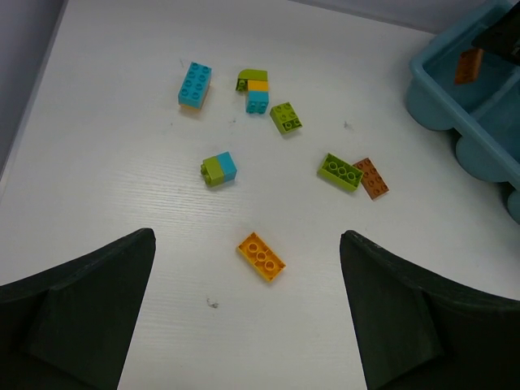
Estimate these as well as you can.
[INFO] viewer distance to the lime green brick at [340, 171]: 19.1in
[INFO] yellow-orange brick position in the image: [260, 257]
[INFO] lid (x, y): lid not visible
